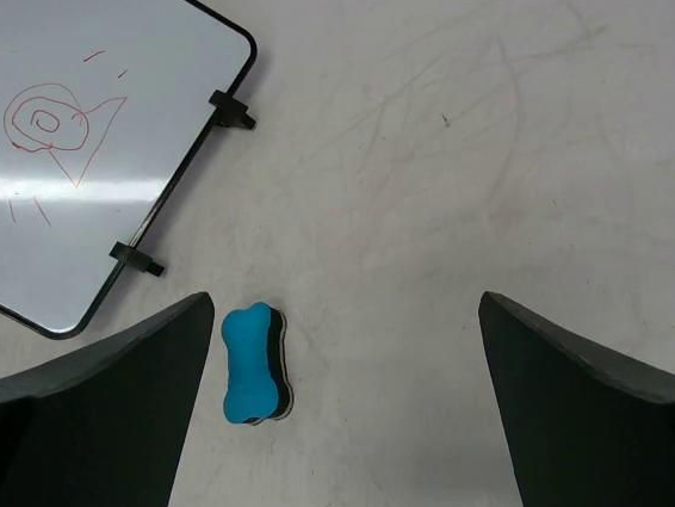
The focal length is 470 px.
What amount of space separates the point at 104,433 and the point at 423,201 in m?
0.25

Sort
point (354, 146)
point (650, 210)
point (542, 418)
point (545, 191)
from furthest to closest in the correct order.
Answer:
point (354, 146)
point (545, 191)
point (650, 210)
point (542, 418)

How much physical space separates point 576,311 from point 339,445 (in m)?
0.15

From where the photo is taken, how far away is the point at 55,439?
7.3 cm

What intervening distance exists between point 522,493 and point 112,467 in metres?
0.10

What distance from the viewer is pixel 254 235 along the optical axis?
36.3 centimetres

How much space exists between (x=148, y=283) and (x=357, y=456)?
234 mm

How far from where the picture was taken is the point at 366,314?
11.45 inches

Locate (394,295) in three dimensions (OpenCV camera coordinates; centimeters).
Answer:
(3.5, 2.6, 28.7)

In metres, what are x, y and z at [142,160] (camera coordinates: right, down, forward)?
(-0.163, -0.078, 0.392)

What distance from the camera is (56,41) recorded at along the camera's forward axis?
15.41 inches

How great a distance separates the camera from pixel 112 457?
9.1cm

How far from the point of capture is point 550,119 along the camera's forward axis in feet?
0.96

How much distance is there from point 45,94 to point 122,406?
38.9cm

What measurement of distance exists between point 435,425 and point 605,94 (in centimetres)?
22.4

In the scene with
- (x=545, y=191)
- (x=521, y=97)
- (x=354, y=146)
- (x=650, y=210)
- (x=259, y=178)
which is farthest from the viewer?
(x=259, y=178)

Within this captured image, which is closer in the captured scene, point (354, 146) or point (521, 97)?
point (521, 97)

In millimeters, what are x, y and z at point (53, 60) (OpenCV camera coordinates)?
(-237, -161, 390)

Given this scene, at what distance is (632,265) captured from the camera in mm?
238

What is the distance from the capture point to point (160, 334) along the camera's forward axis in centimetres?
11.3

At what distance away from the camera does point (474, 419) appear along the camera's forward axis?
0.24 m

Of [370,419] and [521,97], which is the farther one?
[521,97]
